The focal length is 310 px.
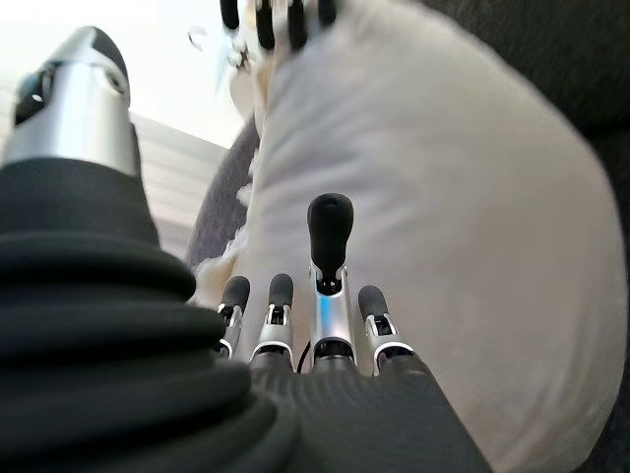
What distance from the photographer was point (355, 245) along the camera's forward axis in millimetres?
179

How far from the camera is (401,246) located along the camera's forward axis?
0.18 m

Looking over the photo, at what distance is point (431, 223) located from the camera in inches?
7.08

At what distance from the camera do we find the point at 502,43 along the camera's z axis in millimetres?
322

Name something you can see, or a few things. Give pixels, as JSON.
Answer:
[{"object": "cushion", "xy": [453, 246]}]

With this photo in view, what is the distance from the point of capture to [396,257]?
17.7 centimetres

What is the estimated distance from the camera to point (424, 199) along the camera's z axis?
182 millimetres

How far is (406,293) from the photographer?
0.17 meters

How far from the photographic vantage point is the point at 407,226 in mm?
179
